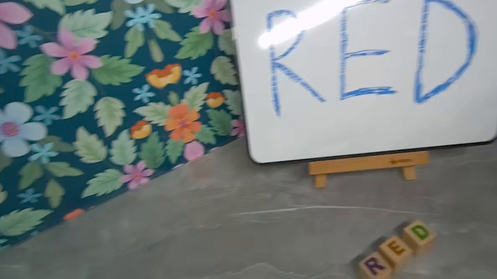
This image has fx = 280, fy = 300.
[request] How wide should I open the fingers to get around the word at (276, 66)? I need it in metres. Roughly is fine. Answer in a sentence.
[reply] The span of the word at (276, 66) from edge to edge is 0.09 meters.
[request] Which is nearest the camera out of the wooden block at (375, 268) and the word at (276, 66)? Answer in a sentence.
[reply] In the comparison between the wooden block at (375, 268) and the word at (276, 66), the closer to the camera is the wooden block.
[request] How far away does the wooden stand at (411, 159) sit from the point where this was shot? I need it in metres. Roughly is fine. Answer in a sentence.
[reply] The wooden stand at (411, 159) has a depth from the camera of 0.47 meters.
